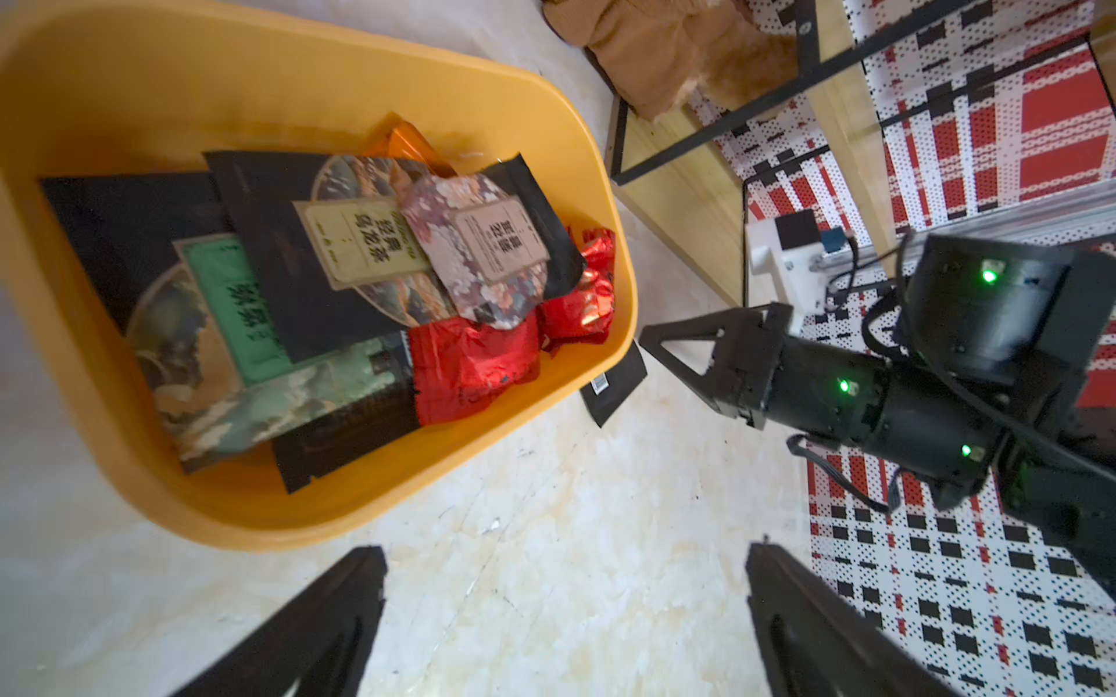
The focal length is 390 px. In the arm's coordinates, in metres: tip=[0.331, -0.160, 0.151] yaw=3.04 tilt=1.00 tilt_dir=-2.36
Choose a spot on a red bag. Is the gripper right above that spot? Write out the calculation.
Red bag: pixel (471, 359)
Going straight down, the gripper lands at: (361, 506)
Gap right in the image ≈ 0.025 m
Gap up in the image ≈ 0.065 m
Image right, in the arm's axes = (cos(yaw), sin(yaw)) = (cos(3.04), sin(3.04)) = (-0.995, 0.101)
Image up, in the arm's axes = (-sin(yaw), cos(yaw)) = (-0.101, -0.995)
Move = gap right · image right + gap up · image up = 0.025 · (-0.995, 0.101) + 0.065 · (-0.101, -0.995) = (-0.031, -0.062) m
Goal = tip + move = (0.331, -0.160) + (-0.031, -0.062) = (0.300, -0.222) m
Distance to move = √((-0.031)² + (-0.062)²) = 0.069 m
Lined up (within 0.02 m)? 0.069 ≥ 0.02, so no
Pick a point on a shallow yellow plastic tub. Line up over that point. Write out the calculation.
Shallow yellow plastic tub: pixel (133, 85)
Going straight down, the gripper lands at: (361, 506)
Gap right in the image ≈ -0.099 m
Gap up in the image ≈ 0.137 m
Image right, in the arm's axes = (cos(yaw), sin(yaw)) = (cos(3.04), sin(3.04)) = (-0.995, 0.101)
Image up, in the arm's axes = (-sin(yaw), cos(yaw)) = (-0.101, -0.995)
Move = gap right · image right + gap up · image up = -0.099 · (-0.995, 0.101) + 0.137 · (-0.101, -0.995) = (0.085, -0.146) m
Goal = tip + move = (0.331, -0.160) + (0.085, -0.146) = (0.416, -0.306) m
Distance to move = √(0.085² + (-0.146)²) = 0.169 m
Already lined up (within 0.02 m)? 0.169 ≥ 0.02, so no
